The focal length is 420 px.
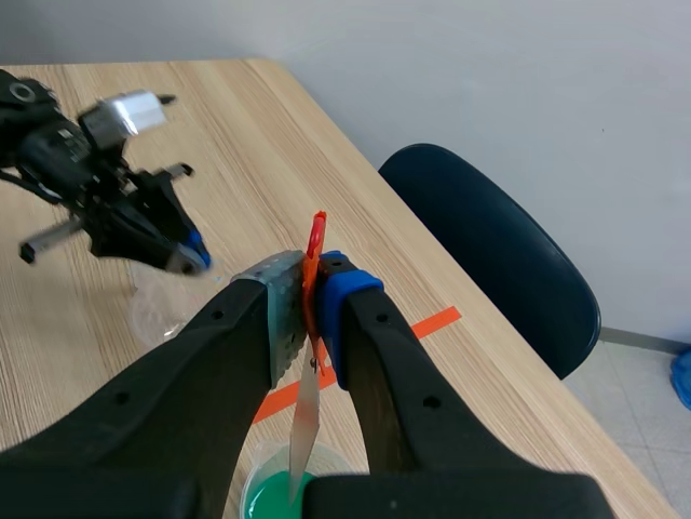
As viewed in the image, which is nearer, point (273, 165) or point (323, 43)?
point (273, 165)

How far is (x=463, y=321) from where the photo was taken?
56.4 centimetres

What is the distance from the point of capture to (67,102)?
0.625 metres

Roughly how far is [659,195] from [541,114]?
0.445 metres

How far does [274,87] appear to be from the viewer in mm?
804

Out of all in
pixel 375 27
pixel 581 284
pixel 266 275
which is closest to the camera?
pixel 266 275

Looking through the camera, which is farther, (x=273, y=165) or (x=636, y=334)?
(x=636, y=334)

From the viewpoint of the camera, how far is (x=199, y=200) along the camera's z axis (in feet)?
1.882

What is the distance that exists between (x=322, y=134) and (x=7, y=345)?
540 mm

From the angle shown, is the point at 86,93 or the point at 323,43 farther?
the point at 323,43

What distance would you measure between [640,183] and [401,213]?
0.782 meters

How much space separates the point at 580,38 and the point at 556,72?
2.84 inches

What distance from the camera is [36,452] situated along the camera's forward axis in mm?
52

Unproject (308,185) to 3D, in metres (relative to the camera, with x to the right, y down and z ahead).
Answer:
(-0.067, -0.111, 0.654)

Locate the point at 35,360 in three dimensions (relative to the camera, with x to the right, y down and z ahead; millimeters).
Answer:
(-298, 97, 392)

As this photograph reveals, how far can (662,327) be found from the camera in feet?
5.063

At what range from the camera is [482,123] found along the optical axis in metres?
0.955

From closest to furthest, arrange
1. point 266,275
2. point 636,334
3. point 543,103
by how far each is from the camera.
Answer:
1. point 266,275
2. point 543,103
3. point 636,334

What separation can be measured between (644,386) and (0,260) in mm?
1896

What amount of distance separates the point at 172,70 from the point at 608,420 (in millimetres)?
1633

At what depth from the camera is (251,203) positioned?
59.5 cm

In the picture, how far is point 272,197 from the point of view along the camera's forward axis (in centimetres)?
61.5

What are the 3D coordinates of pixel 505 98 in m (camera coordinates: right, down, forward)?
(0.334, -0.343, 0.911)
